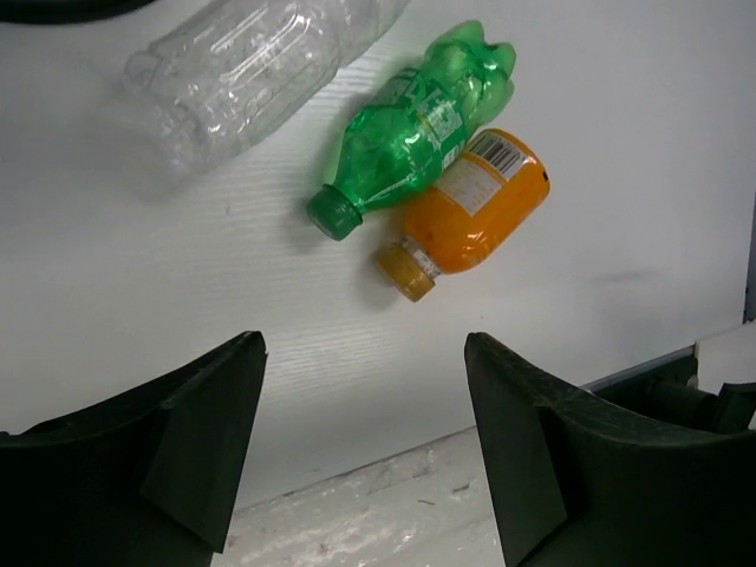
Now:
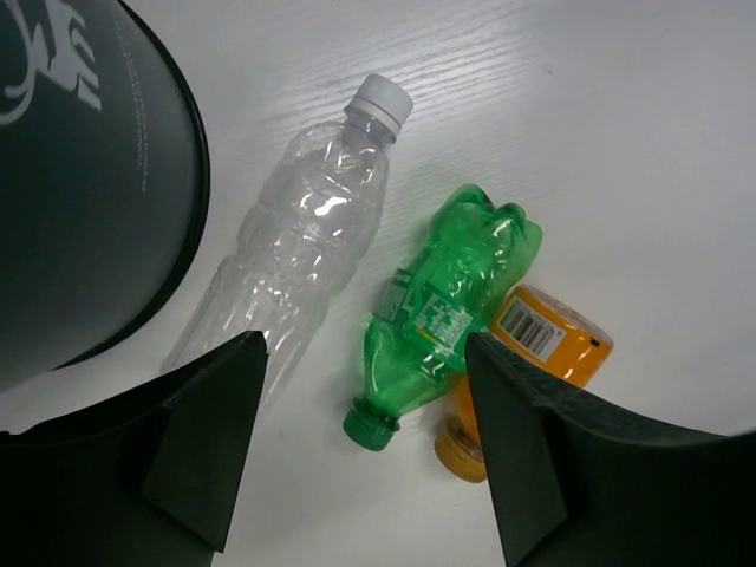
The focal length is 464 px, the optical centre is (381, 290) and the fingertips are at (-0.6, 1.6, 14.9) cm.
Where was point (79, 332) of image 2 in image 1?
out of view
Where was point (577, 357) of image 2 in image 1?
[531, 183]
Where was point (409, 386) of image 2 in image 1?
[385, 180]
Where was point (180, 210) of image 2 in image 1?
out of view
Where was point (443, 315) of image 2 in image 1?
[442, 109]
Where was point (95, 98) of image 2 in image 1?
out of view
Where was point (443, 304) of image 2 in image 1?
[444, 99]
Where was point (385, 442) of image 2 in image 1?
[347, 231]
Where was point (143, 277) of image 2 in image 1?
out of view
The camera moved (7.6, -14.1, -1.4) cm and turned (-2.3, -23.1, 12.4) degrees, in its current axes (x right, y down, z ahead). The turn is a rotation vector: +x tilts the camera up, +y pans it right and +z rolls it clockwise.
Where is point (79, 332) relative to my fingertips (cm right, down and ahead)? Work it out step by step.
Same point in image 1: out of view, so can't triangulate
Depth by eye ≈ 19.0 cm
Right of the camera ≈ -12.5 cm
Down from the camera ≈ 1.8 cm
From the fingertips = (right, down, depth) - fingertips = (-12.5, 1.8, 19.0) - (-0.6, 1.6, 14.9) = (-11.9, 0.2, 4.1) cm
Between the fingers? no
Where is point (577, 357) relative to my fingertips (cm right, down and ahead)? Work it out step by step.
Same point in image 1: (531, 183)
Lens distortion: small
With the camera's turn undone = (531, 183) rotated by (2.3, 23.1, -12.4) degrees = (747, 73)
Disparity in y = 73 - 357 = -284 px
Pixels from centre = 73 - 290 = -217 px
Depth = (focal length * move down - pixels from centre * move ahead) / disparity = (464 * (-14.1) - (-217) * (-1.4)) / (-284) = (-6542.4 - 303.8) / (-284) = -6846.2 / (-284) = 24.1 cm
Right of the camera = (x - centre x) * depth / focal length = (577 - 381) * 24.1 / 464 = 10.2 cm
Down from the camera = (y - centre y) * depth / focal length = (357 - 290) * 24.1 / 464 = 3.5 cm
From the fingertips = (right, down, depth) - fingertips = (10.2, 3.5, 24.1) - (-0.6, 1.6, 14.9) = (10.8, 1.9, 9.2) cm
Between the fingers? no
